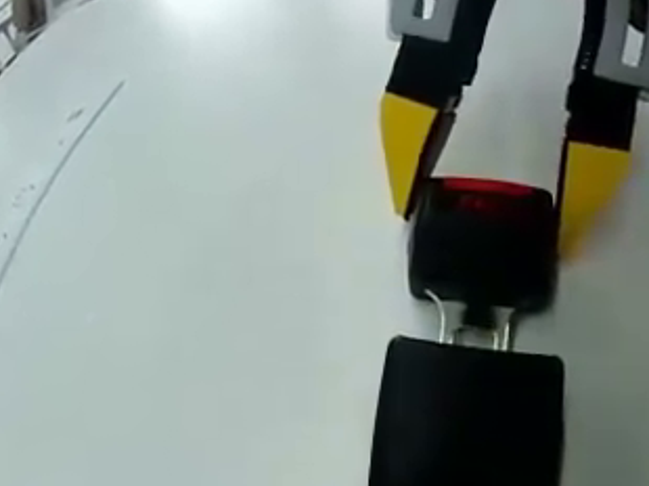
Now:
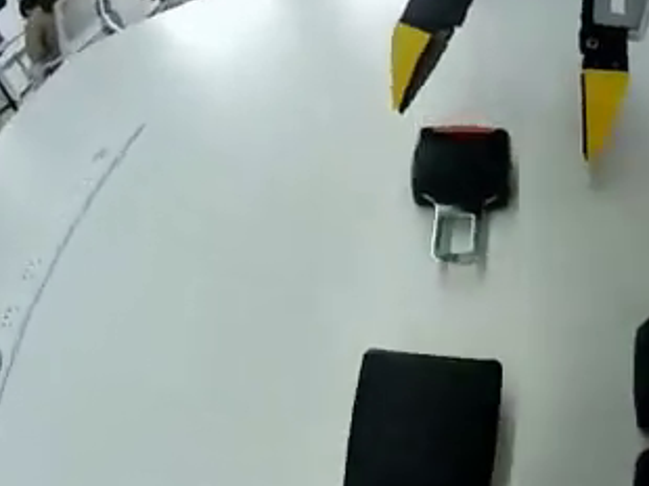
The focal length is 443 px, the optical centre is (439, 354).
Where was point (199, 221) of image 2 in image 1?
[181, 189]
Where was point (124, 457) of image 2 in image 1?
[98, 471]
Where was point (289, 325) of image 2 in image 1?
[288, 314]
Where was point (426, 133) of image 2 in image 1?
moved
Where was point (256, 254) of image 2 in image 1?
[247, 228]
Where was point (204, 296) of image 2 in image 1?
[185, 278]
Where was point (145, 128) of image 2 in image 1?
[124, 89]
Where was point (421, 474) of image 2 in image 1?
out of view
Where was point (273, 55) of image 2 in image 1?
[267, 10]
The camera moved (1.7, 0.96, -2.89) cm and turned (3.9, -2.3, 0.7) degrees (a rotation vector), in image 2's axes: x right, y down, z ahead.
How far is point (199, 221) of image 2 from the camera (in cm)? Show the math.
In image 1: (181, 189)
Lens distortion: too large to triangulate
Depth by eye ~ 22.4 cm
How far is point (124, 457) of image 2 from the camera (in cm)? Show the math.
In image 1: (98, 471)
Lens distortion: too large to triangulate
Depth by eye ~ 16.7 cm
